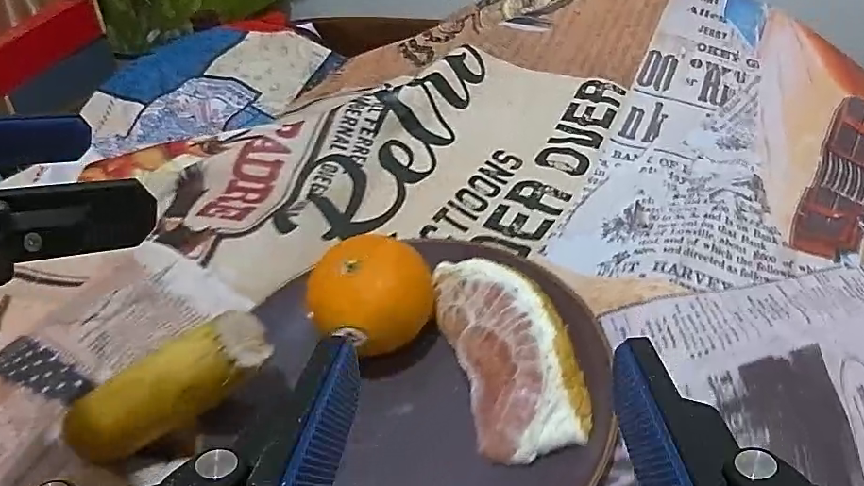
Which border of the frame, left or right, lies furthest from the newspaper-print cloth seen at (725, 187)? Answer: Left
If a detector's box slid from the peeled pomelo wedge onto the small orange seen at (368, 285) by mistake, did it slide right or left? Answer: Left
Suppose someone rolled the small orange seen at (368, 285) directly at the peeled pomelo wedge. Would it head toward the right or left of the photo? Answer: Right
